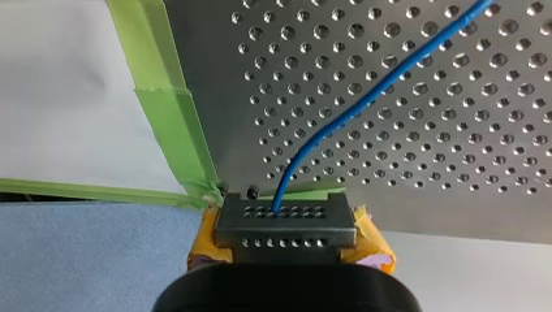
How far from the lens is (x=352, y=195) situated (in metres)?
0.346

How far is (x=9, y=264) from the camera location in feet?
1.647

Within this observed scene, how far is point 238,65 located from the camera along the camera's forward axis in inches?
10.50

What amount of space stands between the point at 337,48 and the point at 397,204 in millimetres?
159

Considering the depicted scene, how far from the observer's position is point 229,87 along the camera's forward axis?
28.2 cm

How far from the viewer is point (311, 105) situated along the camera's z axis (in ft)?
0.916

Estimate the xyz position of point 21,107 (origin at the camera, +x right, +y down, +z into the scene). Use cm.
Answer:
(-22.8, -5.3, 35.0)

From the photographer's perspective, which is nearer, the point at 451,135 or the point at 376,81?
the point at 376,81

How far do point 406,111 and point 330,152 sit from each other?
0.071m

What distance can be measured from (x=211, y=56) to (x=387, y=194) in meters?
0.183

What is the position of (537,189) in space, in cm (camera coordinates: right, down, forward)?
(19.6, 1.7, 29.8)

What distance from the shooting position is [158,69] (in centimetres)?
28.3

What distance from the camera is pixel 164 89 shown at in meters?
0.296

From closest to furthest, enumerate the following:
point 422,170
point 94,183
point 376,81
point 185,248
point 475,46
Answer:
1. point 475,46
2. point 376,81
3. point 422,170
4. point 94,183
5. point 185,248

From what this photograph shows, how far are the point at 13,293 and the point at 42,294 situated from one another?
0.044 m

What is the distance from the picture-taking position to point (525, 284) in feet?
1.315

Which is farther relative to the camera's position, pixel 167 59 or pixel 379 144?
pixel 379 144

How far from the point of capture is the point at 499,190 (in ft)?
1.010

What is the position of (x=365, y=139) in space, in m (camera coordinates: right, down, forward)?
(0.066, -0.021, 0.294)

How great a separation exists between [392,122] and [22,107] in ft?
1.041

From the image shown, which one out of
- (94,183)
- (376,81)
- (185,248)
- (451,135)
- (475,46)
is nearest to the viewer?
(475,46)

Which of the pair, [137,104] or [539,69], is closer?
[539,69]

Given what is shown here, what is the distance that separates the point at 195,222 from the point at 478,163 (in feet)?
0.956
